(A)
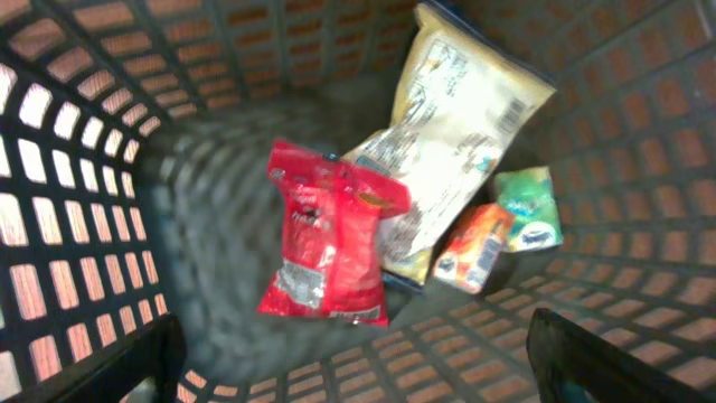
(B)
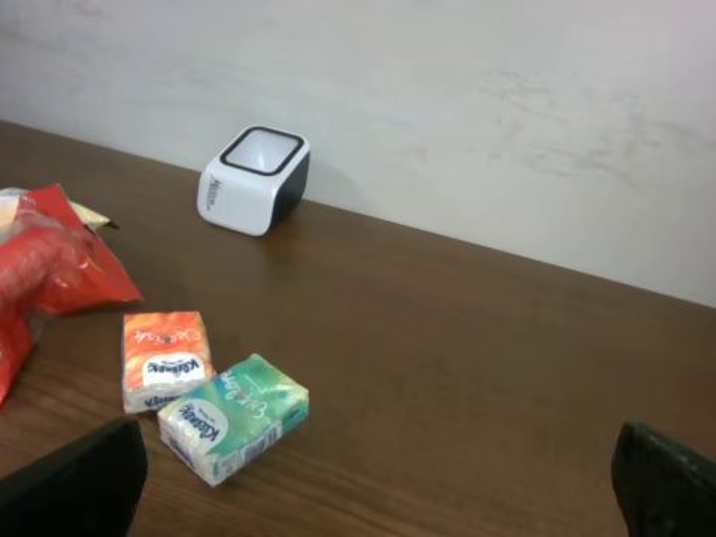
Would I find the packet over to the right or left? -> left
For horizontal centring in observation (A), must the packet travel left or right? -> left
